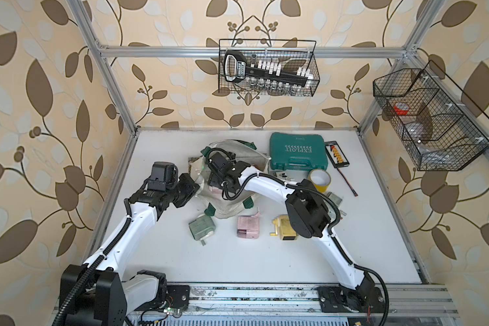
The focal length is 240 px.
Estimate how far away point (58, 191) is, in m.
0.743
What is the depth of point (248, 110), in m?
1.170
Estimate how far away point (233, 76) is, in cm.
91.1
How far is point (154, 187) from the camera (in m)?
0.646
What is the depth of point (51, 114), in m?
0.716
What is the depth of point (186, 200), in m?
0.755
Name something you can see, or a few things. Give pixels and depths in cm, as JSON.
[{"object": "black socket wrench set", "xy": [256, 74], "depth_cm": 86.9}, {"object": "green plastic tool case", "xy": [291, 152], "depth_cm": 106.7}]
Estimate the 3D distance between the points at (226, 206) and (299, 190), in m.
0.364
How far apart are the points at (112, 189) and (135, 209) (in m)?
0.594
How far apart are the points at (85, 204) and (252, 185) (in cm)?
63.5
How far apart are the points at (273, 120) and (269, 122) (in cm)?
2.2
